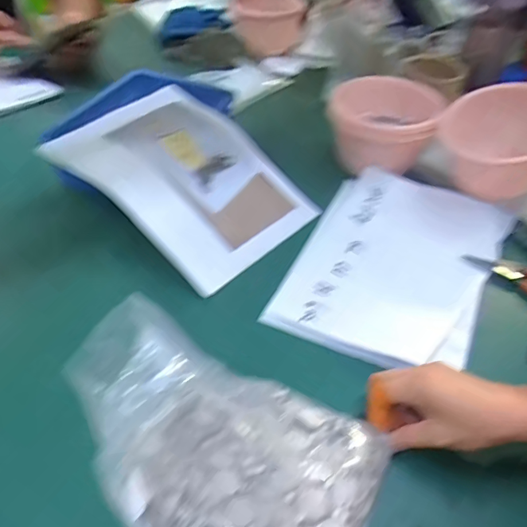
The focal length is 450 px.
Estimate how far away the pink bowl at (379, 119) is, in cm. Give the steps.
Endpoints: (327, 106), (447, 106)
Physical span ≈ 17.2 cm
Span in the image = 447 - 327 = 120 px
Distance = focal length × physical span / span in the image = 450 × 17.2 / 120 = 64.5 cm
